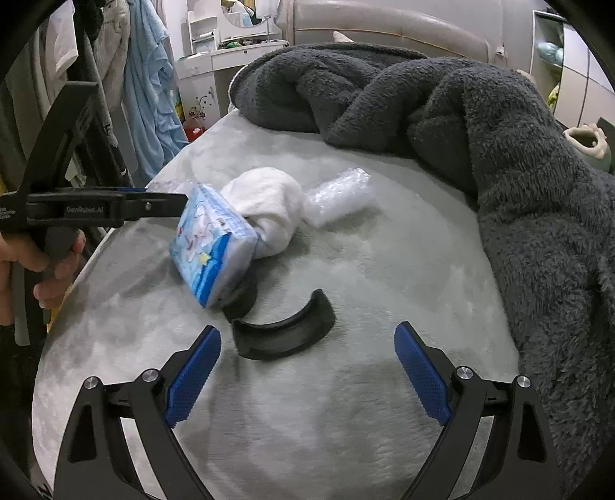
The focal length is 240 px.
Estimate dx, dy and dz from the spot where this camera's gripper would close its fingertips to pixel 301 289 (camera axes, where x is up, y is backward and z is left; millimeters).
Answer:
(18, -16, 5)

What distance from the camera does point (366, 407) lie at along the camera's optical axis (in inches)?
3.86

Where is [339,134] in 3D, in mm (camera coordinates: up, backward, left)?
(163, -276, -42)

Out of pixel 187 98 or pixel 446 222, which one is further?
pixel 187 98

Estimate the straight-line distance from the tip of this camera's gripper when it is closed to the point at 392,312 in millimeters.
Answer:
51

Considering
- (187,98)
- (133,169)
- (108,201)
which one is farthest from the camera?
(187,98)

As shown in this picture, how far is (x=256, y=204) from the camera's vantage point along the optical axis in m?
0.14

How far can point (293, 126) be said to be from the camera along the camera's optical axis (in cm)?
32.7

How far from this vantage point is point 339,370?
11.2 centimetres

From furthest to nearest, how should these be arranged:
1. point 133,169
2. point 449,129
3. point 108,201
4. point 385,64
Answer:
point 133,169, point 385,64, point 449,129, point 108,201

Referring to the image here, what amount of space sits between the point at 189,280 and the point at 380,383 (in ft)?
0.41

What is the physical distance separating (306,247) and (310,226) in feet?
0.07

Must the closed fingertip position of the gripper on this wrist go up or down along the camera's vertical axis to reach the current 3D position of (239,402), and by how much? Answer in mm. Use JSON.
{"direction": "down", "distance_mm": 36}

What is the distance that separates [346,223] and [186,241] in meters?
0.12

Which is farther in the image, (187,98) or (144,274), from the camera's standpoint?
(187,98)

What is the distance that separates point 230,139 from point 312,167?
0.560 ft

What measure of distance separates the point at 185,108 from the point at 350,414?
6.102 ft

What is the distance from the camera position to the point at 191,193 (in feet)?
0.47

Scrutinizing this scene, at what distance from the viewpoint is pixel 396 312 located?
13.3 centimetres

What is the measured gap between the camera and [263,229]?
0.466 ft

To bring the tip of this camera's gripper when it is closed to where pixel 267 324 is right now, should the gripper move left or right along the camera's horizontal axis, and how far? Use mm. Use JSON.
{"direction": "left", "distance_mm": 22}

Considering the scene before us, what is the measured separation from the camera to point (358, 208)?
0.17 meters

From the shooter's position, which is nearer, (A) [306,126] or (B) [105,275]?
(B) [105,275]

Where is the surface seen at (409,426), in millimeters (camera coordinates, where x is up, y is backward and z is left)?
(-84, -88, -52)

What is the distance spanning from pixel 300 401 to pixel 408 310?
83 mm

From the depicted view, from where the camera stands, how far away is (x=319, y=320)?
0.11 metres

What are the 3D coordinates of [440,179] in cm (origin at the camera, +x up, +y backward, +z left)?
(9.8, -24.3, -16.3)
